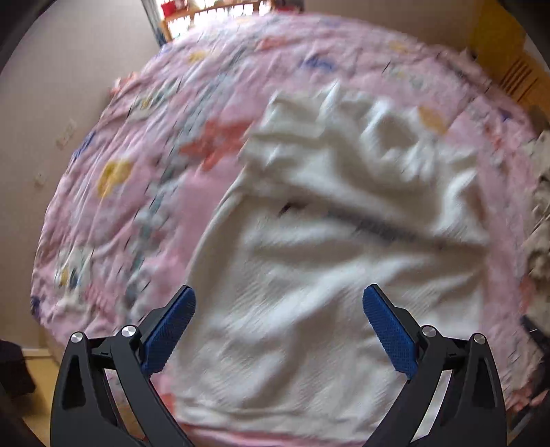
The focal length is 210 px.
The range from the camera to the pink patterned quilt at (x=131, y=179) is 37.6 centimetres.
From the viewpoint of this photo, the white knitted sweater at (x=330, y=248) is 31.2 centimetres away.
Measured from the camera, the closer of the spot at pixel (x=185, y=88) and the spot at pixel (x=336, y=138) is the spot at pixel (x=336, y=138).
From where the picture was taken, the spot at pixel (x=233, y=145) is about 39.1 centimetres away.
